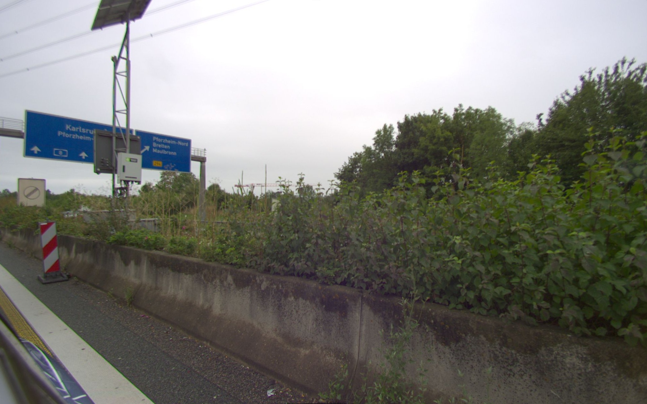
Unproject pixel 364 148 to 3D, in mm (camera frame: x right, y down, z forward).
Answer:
(5178, -5746, 37803)

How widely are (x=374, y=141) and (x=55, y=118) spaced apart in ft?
104

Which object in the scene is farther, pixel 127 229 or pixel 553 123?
pixel 553 123

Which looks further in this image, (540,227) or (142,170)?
(142,170)

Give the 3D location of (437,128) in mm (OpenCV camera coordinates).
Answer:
(11208, -6663, 31730)

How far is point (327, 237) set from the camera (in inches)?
138

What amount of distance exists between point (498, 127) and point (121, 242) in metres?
28.1

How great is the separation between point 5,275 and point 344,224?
8562 millimetres

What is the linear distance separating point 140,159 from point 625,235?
9.48 metres

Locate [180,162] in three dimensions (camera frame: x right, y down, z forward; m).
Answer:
(-17.22, -4.63, 41.86)

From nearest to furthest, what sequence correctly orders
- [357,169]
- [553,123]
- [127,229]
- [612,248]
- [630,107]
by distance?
[612,248]
[127,229]
[630,107]
[553,123]
[357,169]

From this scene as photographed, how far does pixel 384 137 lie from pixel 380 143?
73cm

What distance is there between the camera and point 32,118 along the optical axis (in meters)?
31.2

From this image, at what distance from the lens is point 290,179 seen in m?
3.88

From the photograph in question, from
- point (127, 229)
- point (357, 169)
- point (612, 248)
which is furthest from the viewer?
point (357, 169)

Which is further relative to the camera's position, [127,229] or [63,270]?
[63,270]

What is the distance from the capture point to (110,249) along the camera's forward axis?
611 centimetres

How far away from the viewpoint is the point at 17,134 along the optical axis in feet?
101

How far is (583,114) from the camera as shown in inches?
872

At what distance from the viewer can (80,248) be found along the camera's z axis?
7310mm

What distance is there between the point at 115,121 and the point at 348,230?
27.7 feet

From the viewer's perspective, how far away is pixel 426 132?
32344 millimetres

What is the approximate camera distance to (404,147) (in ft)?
114
